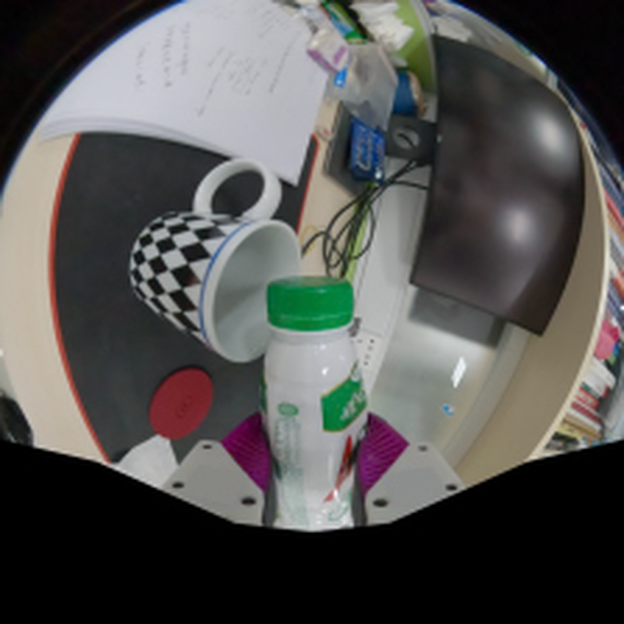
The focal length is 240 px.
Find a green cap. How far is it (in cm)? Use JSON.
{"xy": [296, 305], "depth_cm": 9.1}
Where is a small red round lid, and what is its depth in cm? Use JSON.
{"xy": [179, 405], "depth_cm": 20.1}
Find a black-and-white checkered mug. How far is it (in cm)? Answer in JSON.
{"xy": [207, 274], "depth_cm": 8.8}
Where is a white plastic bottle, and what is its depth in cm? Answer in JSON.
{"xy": [313, 394], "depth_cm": 9.2}
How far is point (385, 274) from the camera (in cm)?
49.6
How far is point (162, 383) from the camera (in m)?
0.177
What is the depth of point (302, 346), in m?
0.094
